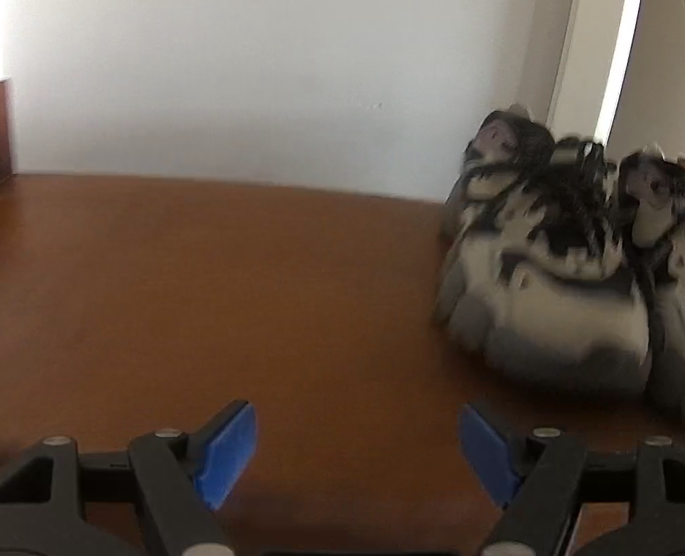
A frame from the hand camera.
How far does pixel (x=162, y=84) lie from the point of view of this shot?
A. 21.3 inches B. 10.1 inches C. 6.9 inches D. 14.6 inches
A
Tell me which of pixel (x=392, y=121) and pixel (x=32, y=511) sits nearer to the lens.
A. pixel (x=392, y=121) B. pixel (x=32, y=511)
B
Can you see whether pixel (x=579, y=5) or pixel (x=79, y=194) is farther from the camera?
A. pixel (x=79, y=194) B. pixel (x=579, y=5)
B
